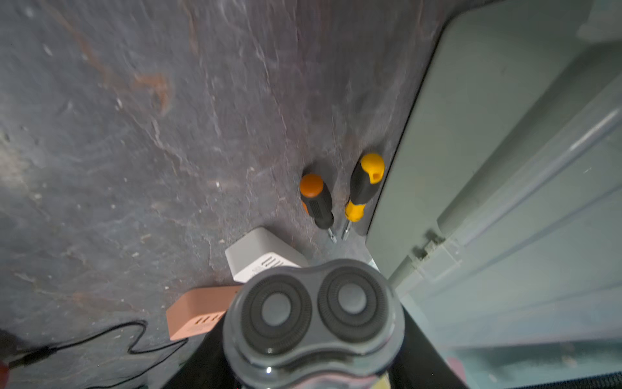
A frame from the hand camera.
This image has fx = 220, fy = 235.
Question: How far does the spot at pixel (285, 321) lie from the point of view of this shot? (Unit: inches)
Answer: About 2.4 inches.

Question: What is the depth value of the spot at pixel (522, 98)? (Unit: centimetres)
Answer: About 11.9 centimetres.

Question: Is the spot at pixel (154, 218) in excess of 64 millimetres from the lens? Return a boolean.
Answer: True

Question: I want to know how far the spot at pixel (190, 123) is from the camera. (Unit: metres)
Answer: About 0.127 metres.

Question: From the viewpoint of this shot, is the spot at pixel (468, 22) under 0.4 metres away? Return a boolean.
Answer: True

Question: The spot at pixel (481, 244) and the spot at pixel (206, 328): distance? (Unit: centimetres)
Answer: About 32.3 centimetres.

